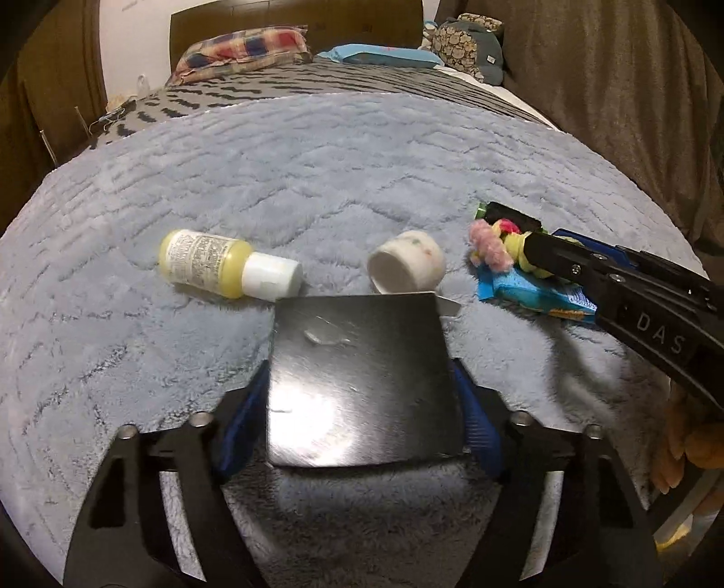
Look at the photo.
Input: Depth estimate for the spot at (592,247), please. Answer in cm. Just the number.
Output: 12.0
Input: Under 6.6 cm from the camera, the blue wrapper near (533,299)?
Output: no
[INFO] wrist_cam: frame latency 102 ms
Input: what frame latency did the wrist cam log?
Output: 102 ms
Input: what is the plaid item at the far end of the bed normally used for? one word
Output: Sleeping
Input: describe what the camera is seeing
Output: A gripper holds a dark, shiny square object over a fuzzy blue-grey cover, with a small yellow bottle, a white cylindrical item and a blue packet nearby, a second gripper on the right and a bed with pillows behind.
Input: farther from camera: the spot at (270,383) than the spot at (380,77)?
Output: no
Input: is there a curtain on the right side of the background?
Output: Yes, a brown one
